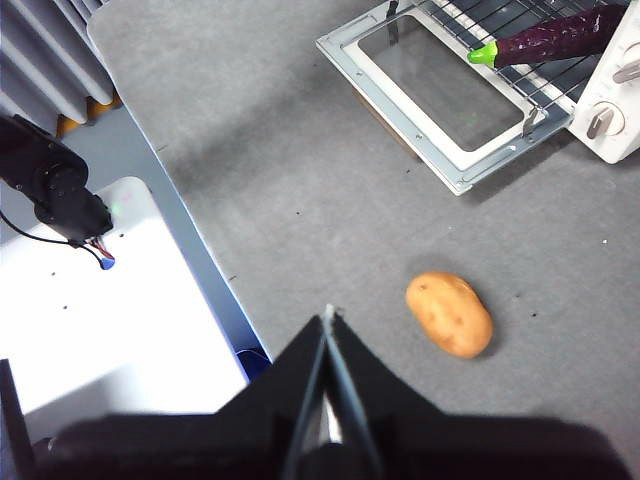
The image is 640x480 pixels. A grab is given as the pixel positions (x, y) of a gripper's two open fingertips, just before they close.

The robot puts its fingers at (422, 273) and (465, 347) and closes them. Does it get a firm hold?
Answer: No

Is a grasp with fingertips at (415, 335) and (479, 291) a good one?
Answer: Yes

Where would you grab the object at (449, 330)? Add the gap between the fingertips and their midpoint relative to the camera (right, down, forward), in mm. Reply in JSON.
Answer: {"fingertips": [[414, 334], [482, 294]], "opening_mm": 81, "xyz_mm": [120, 75, 450]}

